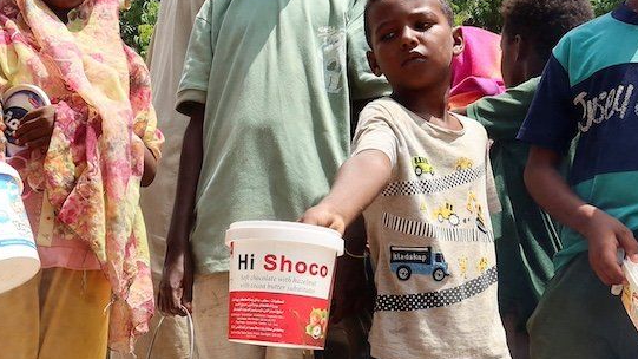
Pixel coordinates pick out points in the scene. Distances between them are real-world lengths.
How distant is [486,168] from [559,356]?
2.14ft

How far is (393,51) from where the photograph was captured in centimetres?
339

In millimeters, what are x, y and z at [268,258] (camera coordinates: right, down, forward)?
(-121, 185, 2607)

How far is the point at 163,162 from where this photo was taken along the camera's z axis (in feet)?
13.8

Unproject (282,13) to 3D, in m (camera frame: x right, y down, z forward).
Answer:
(-0.12, -0.55, 3.66)

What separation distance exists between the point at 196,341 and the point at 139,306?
32 cm

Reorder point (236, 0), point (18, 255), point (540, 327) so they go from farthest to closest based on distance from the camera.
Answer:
1. point (236, 0)
2. point (540, 327)
3. point (18, 255)

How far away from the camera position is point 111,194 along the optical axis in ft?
10.8

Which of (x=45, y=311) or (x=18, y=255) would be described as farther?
(x=45, y=311)

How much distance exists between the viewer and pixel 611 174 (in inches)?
124

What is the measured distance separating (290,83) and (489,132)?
800mm

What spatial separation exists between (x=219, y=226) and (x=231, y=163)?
8.0 inches

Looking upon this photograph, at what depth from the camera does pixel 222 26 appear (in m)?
3.76

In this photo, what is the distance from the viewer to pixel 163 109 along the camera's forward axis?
4.32 metres

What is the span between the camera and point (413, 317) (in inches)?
123

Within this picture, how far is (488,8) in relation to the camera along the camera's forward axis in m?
12.7

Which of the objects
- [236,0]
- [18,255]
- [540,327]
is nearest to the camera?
[18,255]

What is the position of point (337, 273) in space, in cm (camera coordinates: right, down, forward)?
(6, 28, 336)

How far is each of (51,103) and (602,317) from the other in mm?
1744

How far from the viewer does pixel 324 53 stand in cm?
366

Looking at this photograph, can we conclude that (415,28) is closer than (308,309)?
No

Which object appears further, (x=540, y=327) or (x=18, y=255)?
(x=540, y=327)

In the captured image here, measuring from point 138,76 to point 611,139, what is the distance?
153 centimetres
